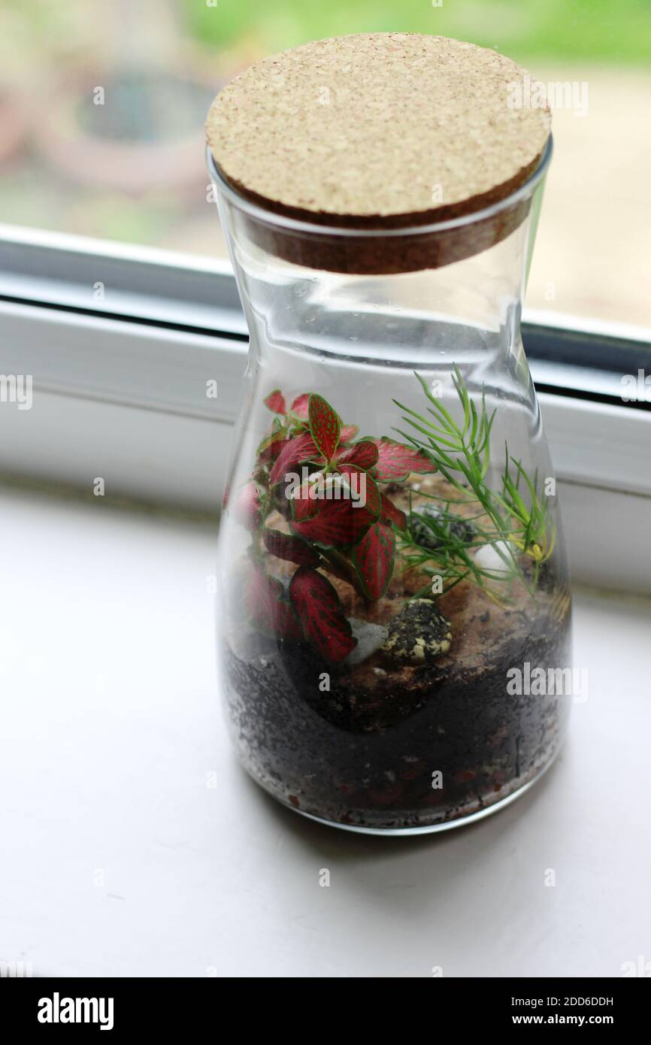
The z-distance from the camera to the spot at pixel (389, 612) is 17.4 inches.
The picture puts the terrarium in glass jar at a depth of 17.6 inches.
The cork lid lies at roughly 16.2 inches from the camera.
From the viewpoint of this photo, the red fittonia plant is 17.1 inches away.
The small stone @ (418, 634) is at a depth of 17.5 inches.
